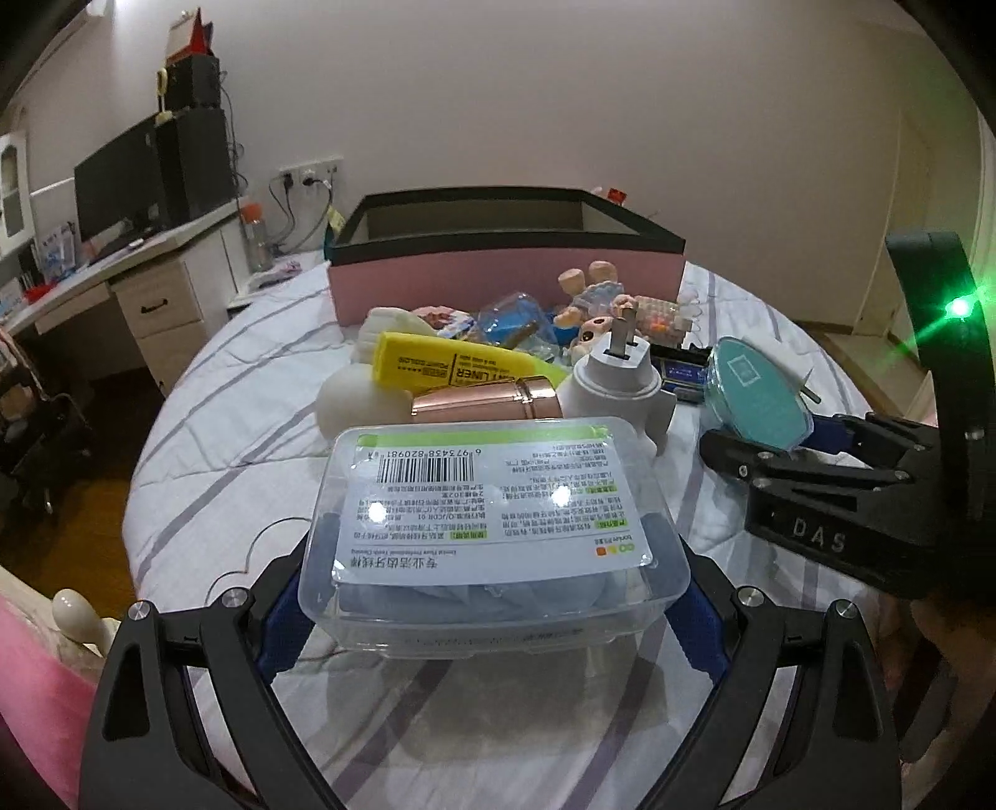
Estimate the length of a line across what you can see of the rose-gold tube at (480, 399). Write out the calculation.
Actual size ≈ 5.2 cm
Edge pixels: (412, 402), (557, 396)
Size in the image = √((557 - 412)² + (402 - 396)²) = 145 px
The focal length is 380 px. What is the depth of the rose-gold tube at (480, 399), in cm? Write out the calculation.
Distance = focal length · actual size / size in the image = 380 · 5.2 / 145 = 13.6 cm
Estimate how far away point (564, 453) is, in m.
0.099
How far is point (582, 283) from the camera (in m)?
0.207
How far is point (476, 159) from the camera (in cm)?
114.1
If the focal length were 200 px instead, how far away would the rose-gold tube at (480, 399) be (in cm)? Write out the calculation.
Distance = focal length · actual size / size in the image = 200 · 5.2 / 145 = 7.2 cm
